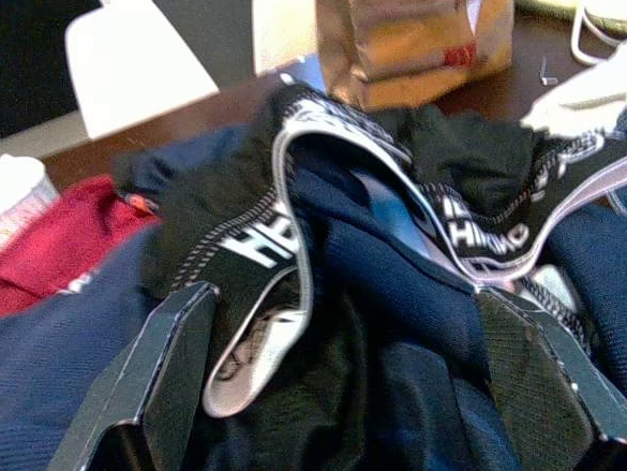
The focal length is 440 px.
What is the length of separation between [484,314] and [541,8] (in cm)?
58.9

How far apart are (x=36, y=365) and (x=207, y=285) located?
5.9cm

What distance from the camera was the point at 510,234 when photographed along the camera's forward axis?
150mm

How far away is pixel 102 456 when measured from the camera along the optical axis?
62mm

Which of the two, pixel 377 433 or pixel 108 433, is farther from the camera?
pixel 377 433

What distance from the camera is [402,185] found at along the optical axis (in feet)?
0.44

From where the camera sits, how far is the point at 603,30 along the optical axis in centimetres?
48.2

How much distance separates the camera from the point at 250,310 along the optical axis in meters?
0.11

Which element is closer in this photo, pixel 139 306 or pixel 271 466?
pixel 271 466

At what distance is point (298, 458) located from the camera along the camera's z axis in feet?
0.32

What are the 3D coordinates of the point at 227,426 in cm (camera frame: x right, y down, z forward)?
(-2.0, 4.4, 10.2)

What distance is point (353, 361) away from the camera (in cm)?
10.9

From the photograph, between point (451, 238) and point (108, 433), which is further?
point (451, 238)

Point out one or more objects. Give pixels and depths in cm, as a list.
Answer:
- red cloth (49, 252): 28.0 cm

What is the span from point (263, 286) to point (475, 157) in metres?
0.10

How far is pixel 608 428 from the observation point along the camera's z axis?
0.212ft

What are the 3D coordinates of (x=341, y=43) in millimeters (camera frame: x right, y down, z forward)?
(26, -181, 419)

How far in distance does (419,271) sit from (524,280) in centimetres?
4.4
